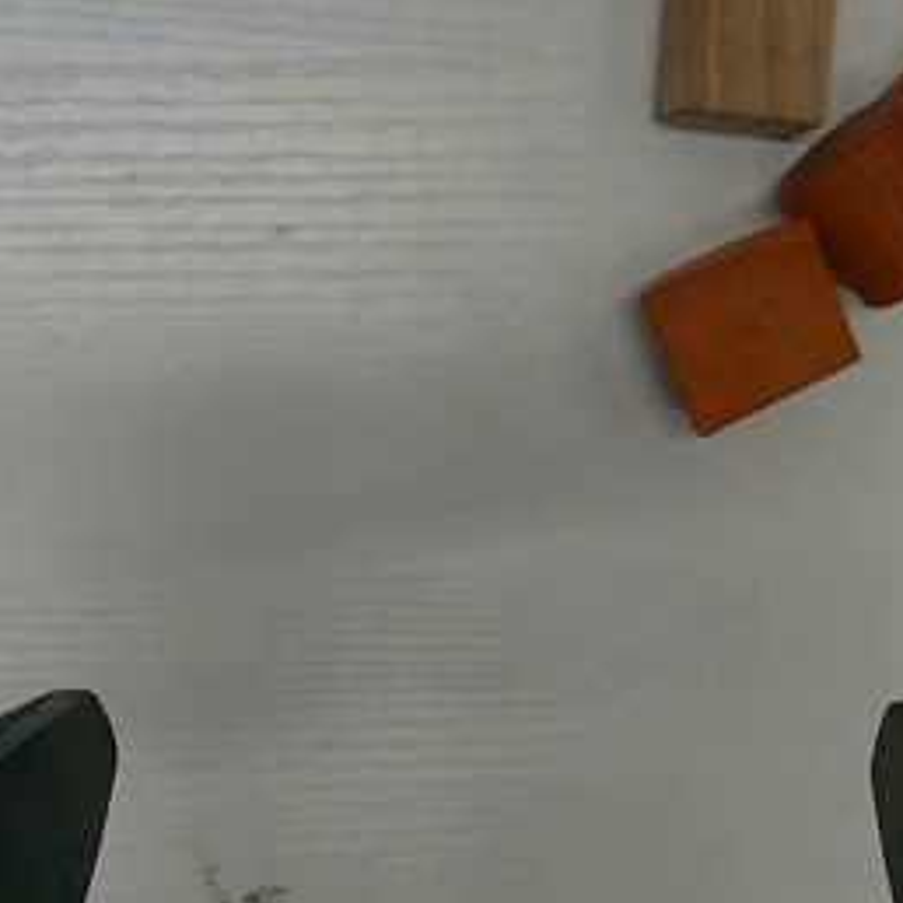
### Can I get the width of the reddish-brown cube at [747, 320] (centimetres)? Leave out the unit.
3.6

